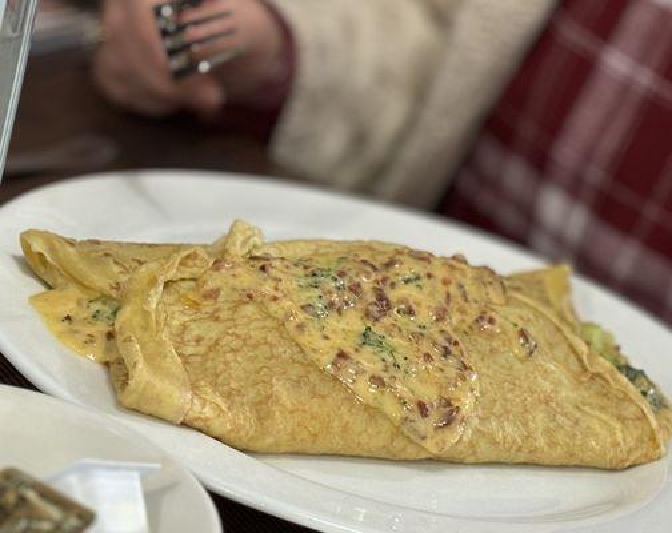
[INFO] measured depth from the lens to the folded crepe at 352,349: 63.2 cm
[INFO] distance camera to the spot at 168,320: 63.3 cm
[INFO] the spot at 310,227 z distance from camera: 80.3 cm
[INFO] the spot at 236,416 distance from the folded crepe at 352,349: 5.2 cm
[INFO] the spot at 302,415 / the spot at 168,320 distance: 5.9 cm
